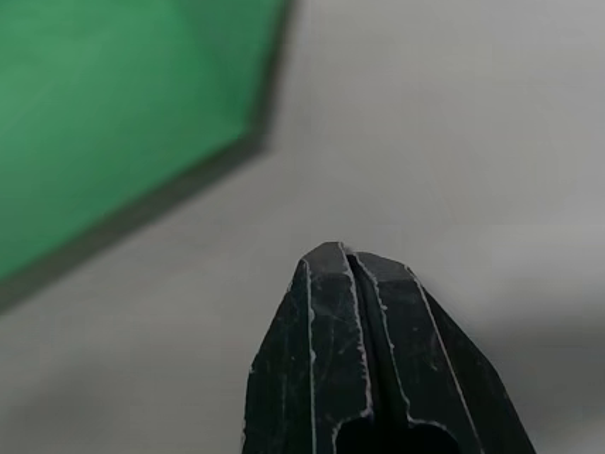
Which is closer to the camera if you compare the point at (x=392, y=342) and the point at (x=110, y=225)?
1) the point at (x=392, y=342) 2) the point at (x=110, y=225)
1
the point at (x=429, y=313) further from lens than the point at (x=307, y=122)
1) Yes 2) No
2
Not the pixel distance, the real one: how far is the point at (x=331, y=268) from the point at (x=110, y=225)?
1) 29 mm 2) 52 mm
2
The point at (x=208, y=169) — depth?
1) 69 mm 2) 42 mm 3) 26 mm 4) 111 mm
4
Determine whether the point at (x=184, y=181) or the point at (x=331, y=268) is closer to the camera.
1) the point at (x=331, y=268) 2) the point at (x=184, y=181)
1
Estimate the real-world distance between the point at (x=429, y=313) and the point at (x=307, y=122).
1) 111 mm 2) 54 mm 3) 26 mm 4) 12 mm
2
